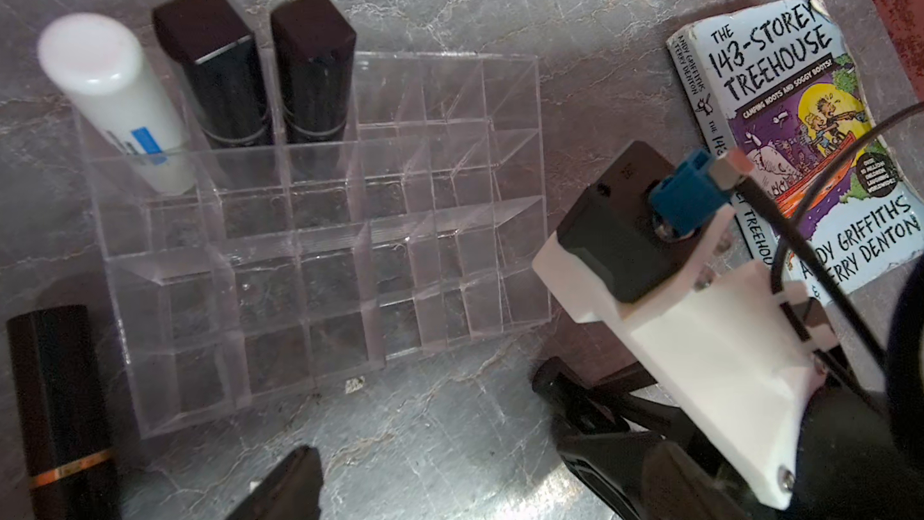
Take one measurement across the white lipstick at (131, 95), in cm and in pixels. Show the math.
True size: about 2.0 cm
Endpoints: (94, 128), (156, 75)
Size in pixels = sqrt((156 - 94)^2 + (128 - 75)^2) = 82 px
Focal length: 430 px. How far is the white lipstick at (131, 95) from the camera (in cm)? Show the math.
Depth = focal length * true size / size in pixels = 430 * 2.0 / 82 = 10.5 cm
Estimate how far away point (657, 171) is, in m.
0.137
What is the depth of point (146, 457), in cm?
15.5
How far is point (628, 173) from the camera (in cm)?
13.3
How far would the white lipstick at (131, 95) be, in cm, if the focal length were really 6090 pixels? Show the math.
Depth = focal length * true size / size in pixels = 6090 * 2.0 / 82 = 148.5 cm
